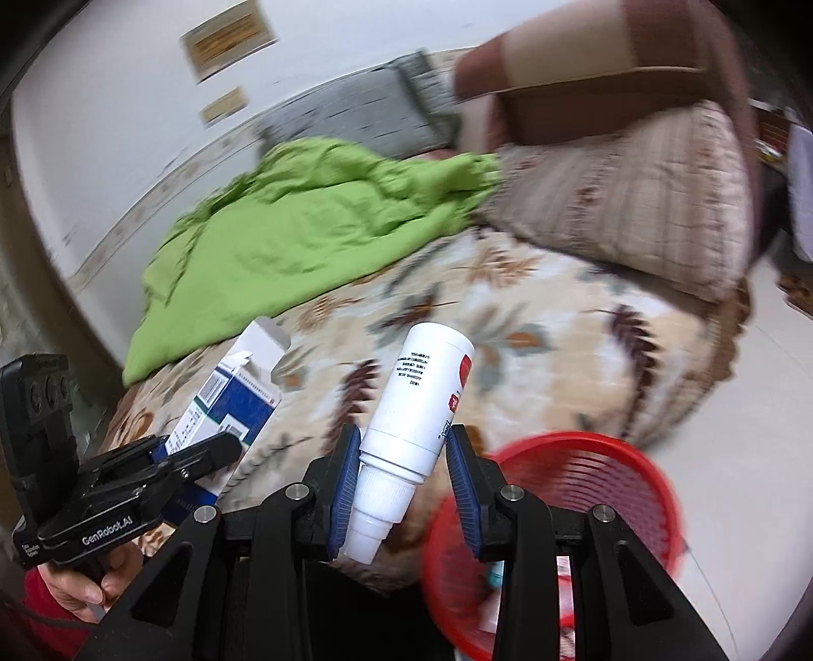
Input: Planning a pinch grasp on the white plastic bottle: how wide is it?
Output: 1.1 in
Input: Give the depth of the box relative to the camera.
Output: 6.2 in
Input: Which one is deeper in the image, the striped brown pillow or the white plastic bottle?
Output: The striped brown pillow
